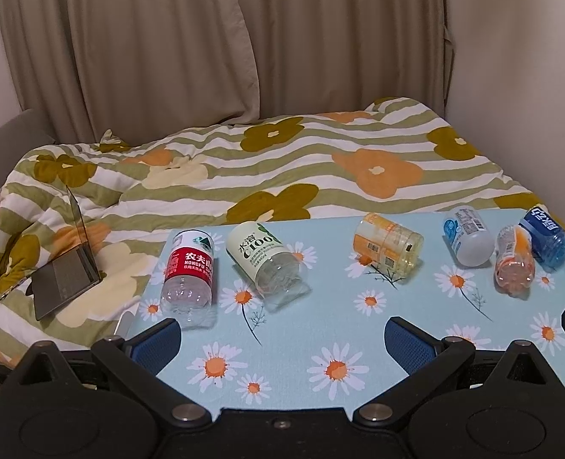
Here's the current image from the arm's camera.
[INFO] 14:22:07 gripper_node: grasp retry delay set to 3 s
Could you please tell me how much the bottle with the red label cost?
Can't tell from the photo

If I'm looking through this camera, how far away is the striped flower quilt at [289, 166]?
0.978 metres.

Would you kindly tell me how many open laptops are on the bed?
There is one open laptop on the bed.

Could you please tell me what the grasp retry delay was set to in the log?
The grasp retry delay was set to 3 s.

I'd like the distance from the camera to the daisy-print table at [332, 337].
0.337 metres.

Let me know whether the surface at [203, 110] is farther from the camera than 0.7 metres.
Yes.

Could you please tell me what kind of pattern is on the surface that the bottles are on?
White daisies on light blue

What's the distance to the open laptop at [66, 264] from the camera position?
0.766 metres.

